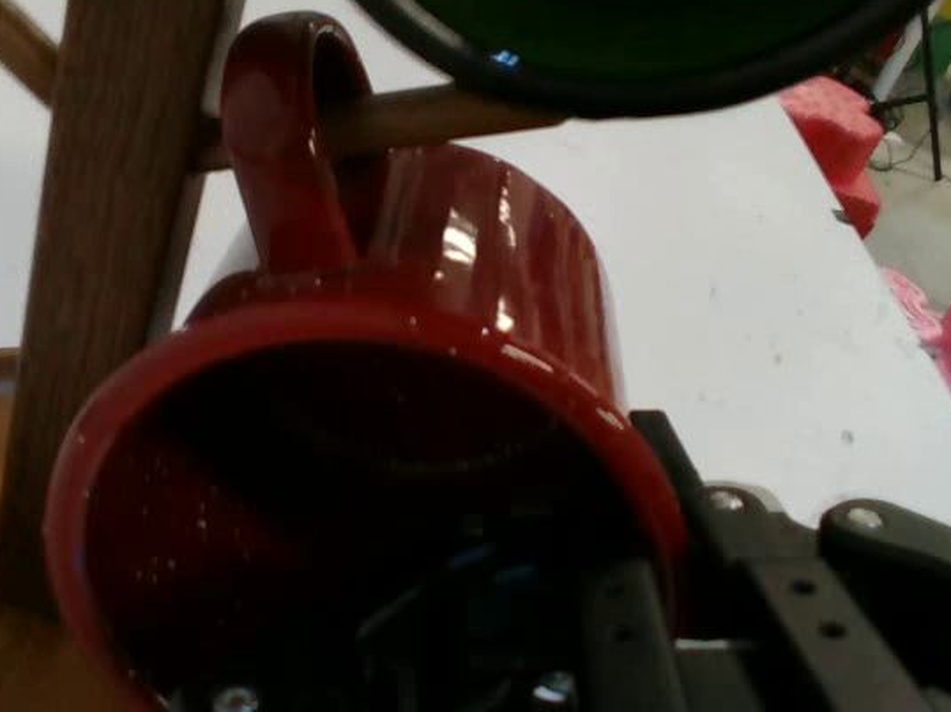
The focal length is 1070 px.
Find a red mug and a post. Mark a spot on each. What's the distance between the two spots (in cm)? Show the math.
Red mug: at (444, 271), depth ≈ 13.8 cm
Post: at (128, 129), depth ≈ 17.4 cm
Gap in the image plane ≈ 5.6 cm
Depth gap = 17.4 − 13.8 = 3.6 cm
Distance = √(gap in the image plane² + depth gap²) = √(5.6² + 3.6²) = 6.7 cm
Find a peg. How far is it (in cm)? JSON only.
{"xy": [407, 122], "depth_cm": 17.2}
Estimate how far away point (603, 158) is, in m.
0.586
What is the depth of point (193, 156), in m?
0.180
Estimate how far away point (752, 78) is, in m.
0.126
